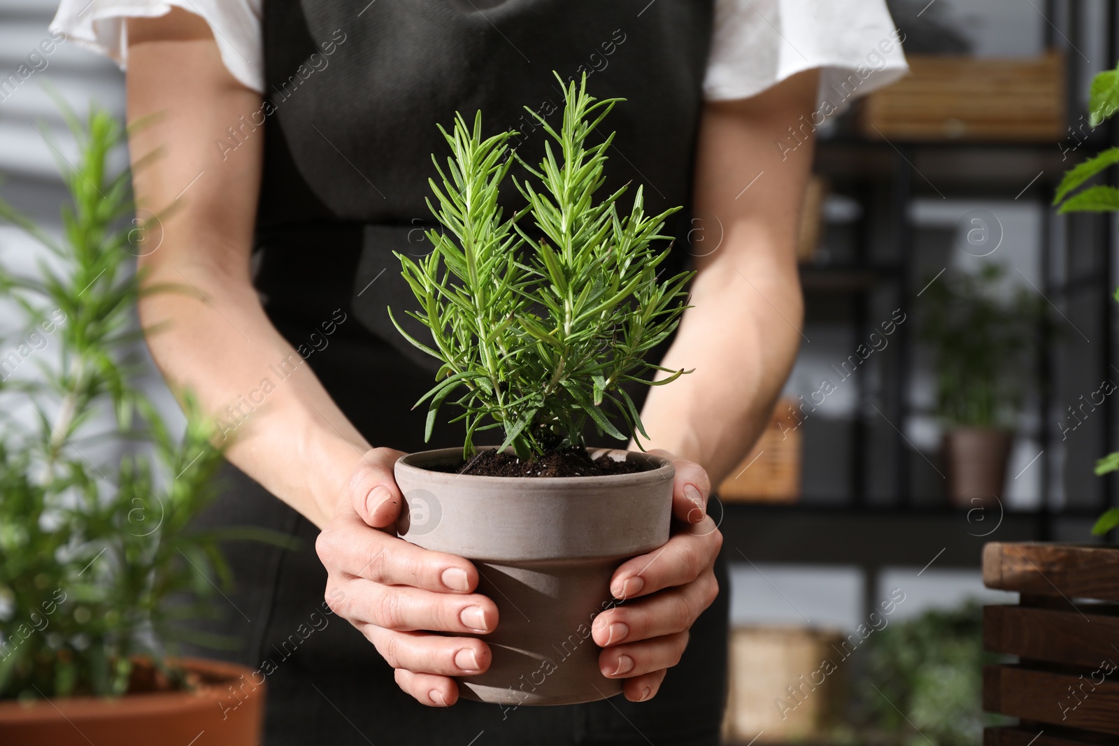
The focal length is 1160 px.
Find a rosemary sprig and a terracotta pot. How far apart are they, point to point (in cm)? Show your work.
Rosemary sprig: pixel (540, 287), depth ≈ 59.4 cm
Terracotta pot: pixel (540, 563), depth ≈ 51.1 cm
Gap across the image ≈ 12.8 cm
Depth gap = 59.4 - 51.1 = 8.3 cm
Distance = sqrt(gap across the image^2 + depth gap^2) = sqrt(12.8^2 + 8.3^2) = 15.3 cm
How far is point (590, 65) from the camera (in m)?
0.885
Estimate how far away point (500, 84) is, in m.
0.864
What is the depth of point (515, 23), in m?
0.861
